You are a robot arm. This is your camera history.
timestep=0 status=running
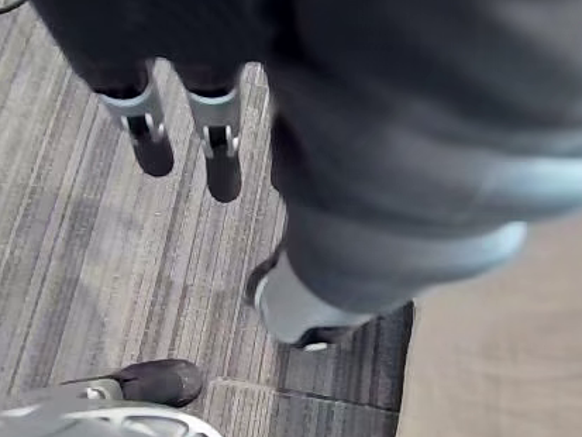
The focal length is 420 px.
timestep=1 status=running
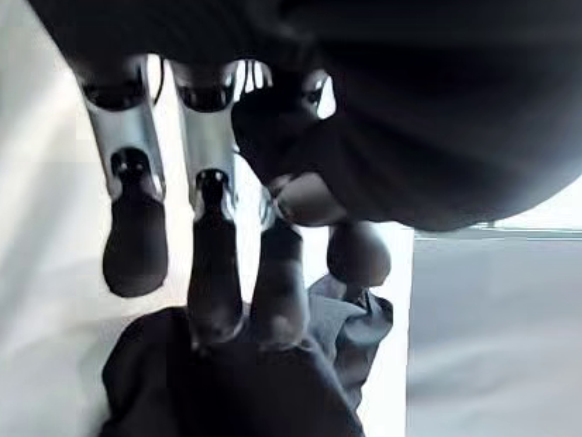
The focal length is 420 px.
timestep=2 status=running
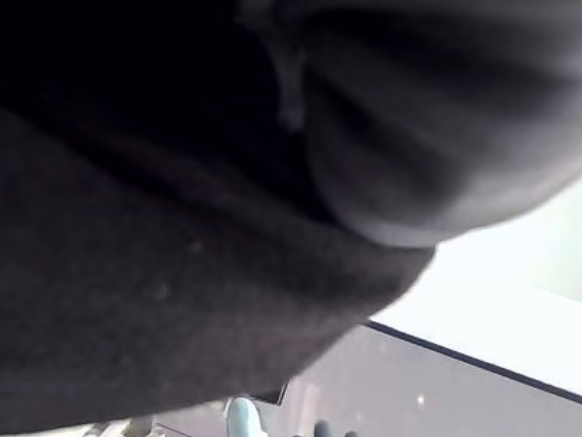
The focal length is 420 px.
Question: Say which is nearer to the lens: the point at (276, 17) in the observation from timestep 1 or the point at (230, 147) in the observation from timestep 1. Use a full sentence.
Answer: Between the point at (230, 147) in the observation from timestep 1 and the point at (276, 17) in the observation from timestep 1, the nearer to the camera turns out to be the point at (276, 17) in the observation from timestep 1.

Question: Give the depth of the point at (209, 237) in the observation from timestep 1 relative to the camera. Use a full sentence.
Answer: The distance from the camera to the point at (209, 237) in the observation from timestep 1 is 11.7 cm.

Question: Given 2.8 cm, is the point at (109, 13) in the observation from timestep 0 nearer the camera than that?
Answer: No

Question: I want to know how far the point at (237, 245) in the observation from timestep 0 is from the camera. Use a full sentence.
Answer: The estimated depth of the point at (237, 245) in the observation from timestep 0 from the camera is 60.0 cm.

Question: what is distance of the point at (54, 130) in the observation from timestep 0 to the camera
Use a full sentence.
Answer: The distance between the lens and the point at (54, 130) in the observation from timestep 0 is 55.8 cm.

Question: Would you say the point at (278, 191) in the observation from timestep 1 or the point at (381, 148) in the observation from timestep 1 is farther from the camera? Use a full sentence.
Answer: When the point at (278, 191) in the observation from timestep 1 and the point at (381, 148) in the observation from timestep 1 are compared by camera distance, the farther is the point at (278, 191) in the observation from timestep 1.

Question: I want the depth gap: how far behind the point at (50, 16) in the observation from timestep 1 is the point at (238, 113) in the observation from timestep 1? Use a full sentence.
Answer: Subtracting the depth of the point at (50, 16) in the observation from timestep 1 from that of the point at (238, 113) in the observation from timestep 1 gives 2.4 cm.

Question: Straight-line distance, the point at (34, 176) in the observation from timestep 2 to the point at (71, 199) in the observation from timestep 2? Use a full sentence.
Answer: Measured in 3D, the distance from the point at (34, 176) in the observation from timestep 2 to the point at (71, 199) in the observation from timestep 2 is 0.6 cm.

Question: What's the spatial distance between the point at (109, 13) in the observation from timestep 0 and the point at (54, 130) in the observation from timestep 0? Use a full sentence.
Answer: The direct distance between the point at (109, 13) in the observation from timestep 0 and the point at (54, 130) in the observation from timestep 0 works out to 57.6 cm.

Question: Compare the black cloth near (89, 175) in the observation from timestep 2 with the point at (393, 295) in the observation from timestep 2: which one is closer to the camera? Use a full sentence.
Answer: Looking at the black cloth near (89, 175) in the observation from timestep 2 and the point at (393, 295) in the observation from timestep 2, what sits nearer the lens is the black cloth near (89, 175) in the observation from timestep 2.

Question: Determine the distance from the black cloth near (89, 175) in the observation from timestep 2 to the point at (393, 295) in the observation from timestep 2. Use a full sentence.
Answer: The vector from the black cloth near (89, 175) in the observation from timestep 2 to the point at (393, 295) in the observation from timestep 2 has a length of 5.6 cm.

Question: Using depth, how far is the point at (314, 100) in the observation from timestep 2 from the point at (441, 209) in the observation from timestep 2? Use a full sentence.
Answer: Measured in 3D, the distance from the point at (314, 100) in the observation from timestep 2 to the point at (441, 209) in the observation from timestep 2 is 2.5 cm.

